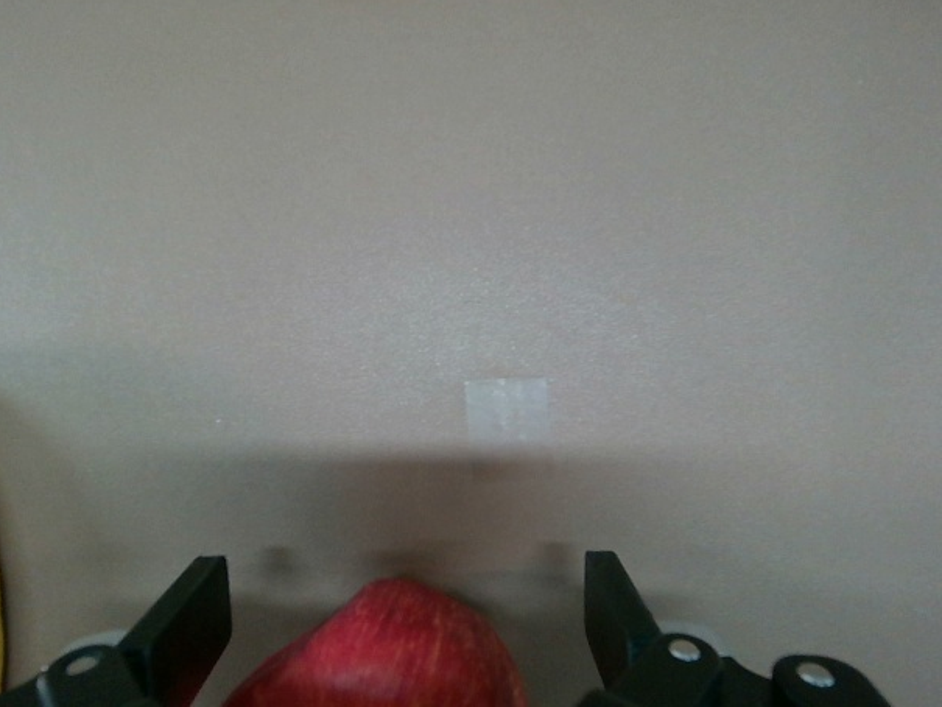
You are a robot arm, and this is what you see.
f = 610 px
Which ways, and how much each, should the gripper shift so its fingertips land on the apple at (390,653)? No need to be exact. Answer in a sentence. The end effector reaches the apple at (390,653) with its fingertips after moving 0 cm to the left, 0 cm down and 3 cm back.
